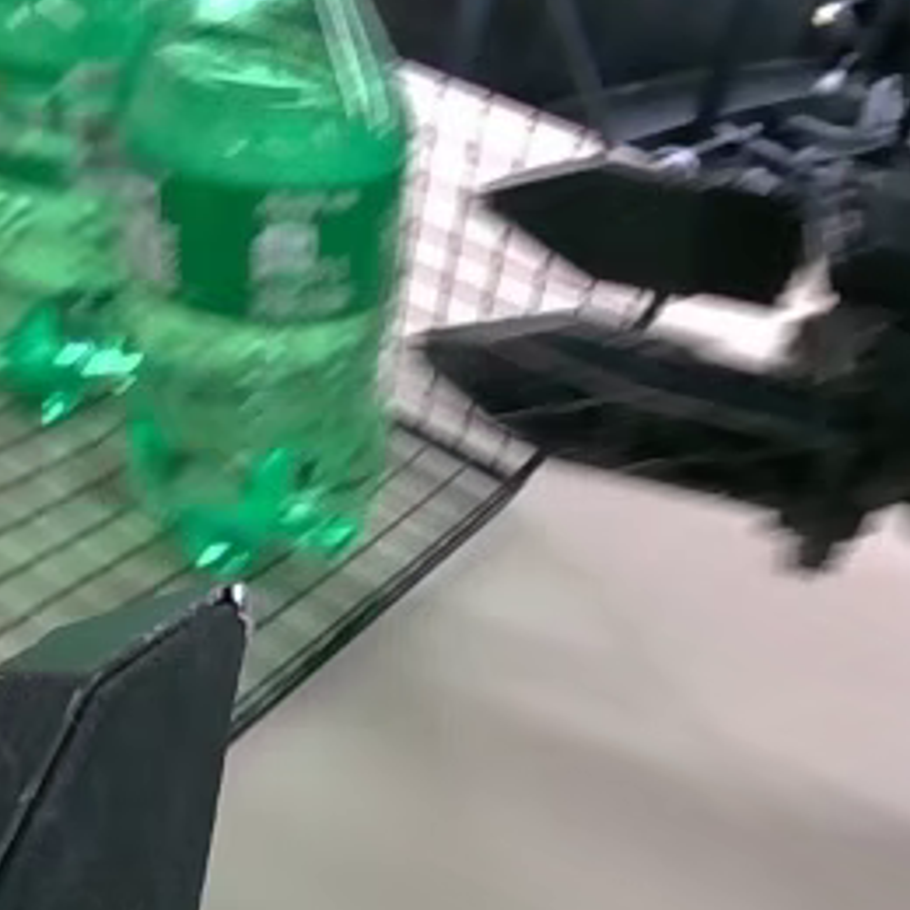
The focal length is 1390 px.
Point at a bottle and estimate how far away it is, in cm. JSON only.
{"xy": [264, 131], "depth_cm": 26.9}
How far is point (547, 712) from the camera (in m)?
0.329
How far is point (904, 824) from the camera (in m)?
0.331
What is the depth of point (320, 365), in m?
0.301
